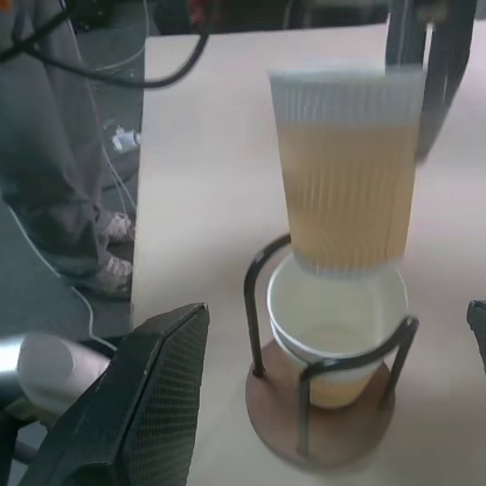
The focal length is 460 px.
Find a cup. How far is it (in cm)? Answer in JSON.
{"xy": [346, 123], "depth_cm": 15.8}
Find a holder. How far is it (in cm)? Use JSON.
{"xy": [375, 405], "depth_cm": 30.9}
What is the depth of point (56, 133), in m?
0.953
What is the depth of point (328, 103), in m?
0.155
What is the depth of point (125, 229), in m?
1.395
